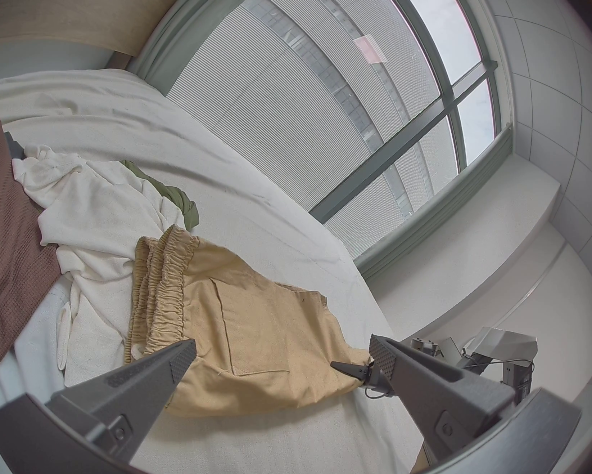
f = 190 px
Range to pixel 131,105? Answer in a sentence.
The camera is 365 millimeters from pixel 131,105.
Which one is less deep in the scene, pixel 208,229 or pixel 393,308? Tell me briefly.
pixel 208,229
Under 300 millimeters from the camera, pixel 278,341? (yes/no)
yes
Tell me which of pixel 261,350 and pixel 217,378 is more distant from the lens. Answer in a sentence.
The farther one is pixel 261,350.
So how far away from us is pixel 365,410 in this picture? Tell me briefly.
Maybe 309 millimeters.
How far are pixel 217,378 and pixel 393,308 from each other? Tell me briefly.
Roughly 2118 millimeters in a straight line.
